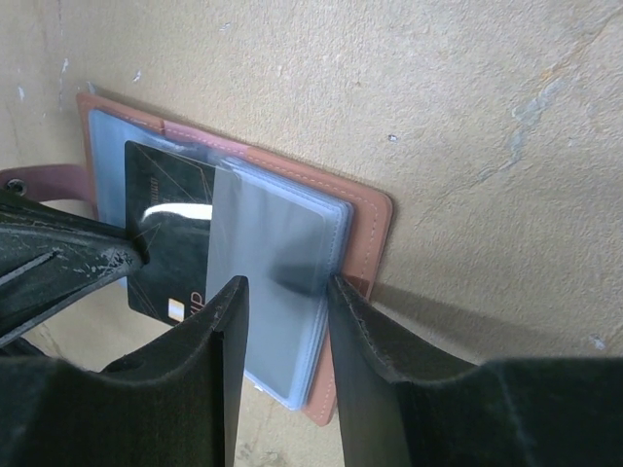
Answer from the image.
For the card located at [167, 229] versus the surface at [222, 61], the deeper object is the card located at [167, 229].
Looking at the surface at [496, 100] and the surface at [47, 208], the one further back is the surface at [47, 208].
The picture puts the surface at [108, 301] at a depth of 26.1 centimetres.
